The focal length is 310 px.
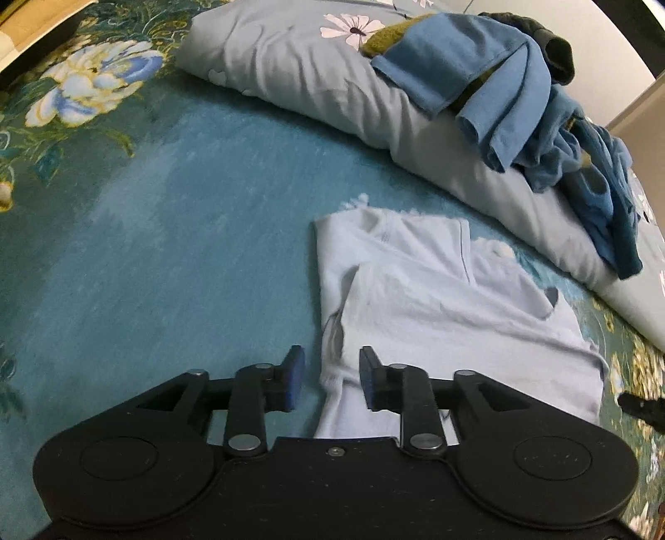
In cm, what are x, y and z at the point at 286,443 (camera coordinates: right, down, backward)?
(-1.1, 3.6, -6.0)

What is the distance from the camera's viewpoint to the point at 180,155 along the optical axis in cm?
23.2

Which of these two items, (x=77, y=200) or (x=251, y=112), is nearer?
(x=77, y=200)

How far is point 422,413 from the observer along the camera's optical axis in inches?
2.84

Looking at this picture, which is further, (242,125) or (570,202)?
(570,202)

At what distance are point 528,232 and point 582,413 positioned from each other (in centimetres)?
22.4

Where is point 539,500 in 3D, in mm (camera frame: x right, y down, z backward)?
(36, 40, -36)

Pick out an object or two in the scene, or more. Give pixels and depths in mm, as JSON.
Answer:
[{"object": "pale shirt", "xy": [452, 320], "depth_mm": 247}, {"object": "bed", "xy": [158, 249], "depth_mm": 197}, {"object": "grey quilt", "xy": [299, 79], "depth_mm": 243}]

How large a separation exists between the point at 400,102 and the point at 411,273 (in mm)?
165

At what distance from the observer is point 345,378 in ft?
0.643

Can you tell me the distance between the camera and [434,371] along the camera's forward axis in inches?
8.65

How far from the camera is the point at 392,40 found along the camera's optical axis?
0.258 m

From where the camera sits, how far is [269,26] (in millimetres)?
236

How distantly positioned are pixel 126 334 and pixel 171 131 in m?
0.188

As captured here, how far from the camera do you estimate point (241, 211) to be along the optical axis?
23.2 centimetres

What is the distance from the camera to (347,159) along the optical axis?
0.951ft

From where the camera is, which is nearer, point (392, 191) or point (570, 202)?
point (392, 191)

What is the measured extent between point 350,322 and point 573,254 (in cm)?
33.2
